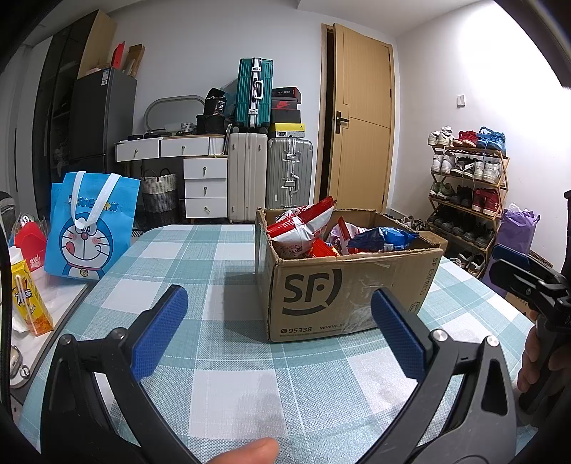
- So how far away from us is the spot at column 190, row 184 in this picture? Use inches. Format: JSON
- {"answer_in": 62.7}
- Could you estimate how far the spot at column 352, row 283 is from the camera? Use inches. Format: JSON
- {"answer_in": 7.4}
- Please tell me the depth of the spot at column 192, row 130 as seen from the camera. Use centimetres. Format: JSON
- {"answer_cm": 162.1}
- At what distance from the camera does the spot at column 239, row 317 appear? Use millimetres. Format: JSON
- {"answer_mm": 245}
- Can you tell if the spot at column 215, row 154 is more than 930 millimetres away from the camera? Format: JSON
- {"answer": true}
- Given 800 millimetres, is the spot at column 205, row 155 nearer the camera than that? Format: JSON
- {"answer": false}
